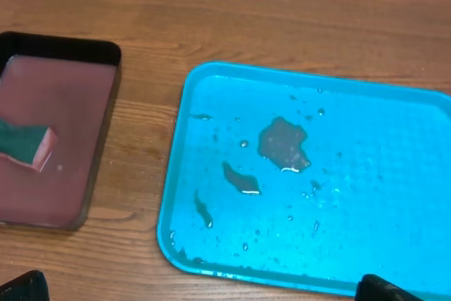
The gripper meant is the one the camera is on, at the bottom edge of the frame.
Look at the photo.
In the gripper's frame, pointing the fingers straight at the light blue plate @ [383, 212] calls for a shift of 22.8 cm right and 14.3 cm down.
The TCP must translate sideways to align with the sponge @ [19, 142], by 21.7 cm left.
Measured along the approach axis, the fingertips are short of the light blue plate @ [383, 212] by 26.4 cm.
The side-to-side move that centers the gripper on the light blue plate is 22.8 cm right.
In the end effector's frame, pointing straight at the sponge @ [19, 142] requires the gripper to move down.
